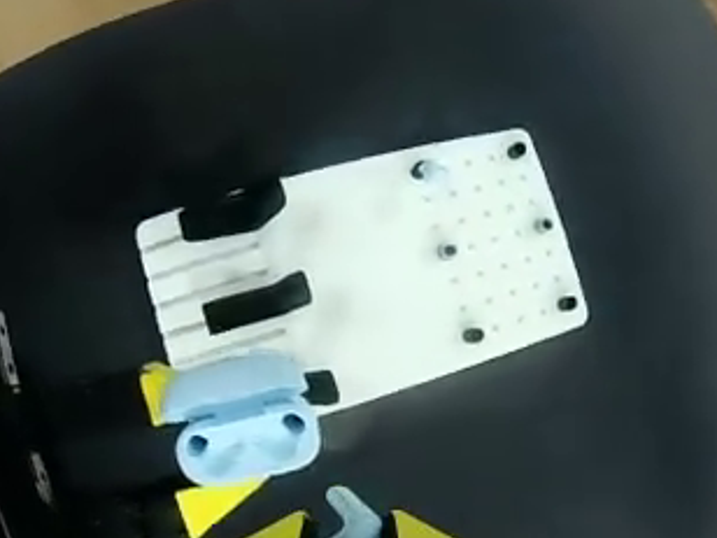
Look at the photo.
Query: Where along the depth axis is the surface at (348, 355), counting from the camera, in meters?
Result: Around 0.318 meters.
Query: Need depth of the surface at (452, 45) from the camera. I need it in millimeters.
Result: Around 374 millimeters.
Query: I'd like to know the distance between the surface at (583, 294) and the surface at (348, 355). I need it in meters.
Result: Around 0.185 meters.
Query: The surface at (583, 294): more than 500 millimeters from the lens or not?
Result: No.
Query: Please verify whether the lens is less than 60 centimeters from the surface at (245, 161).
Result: Yes.
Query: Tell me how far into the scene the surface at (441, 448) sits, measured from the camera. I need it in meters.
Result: Around 0.324 meters.
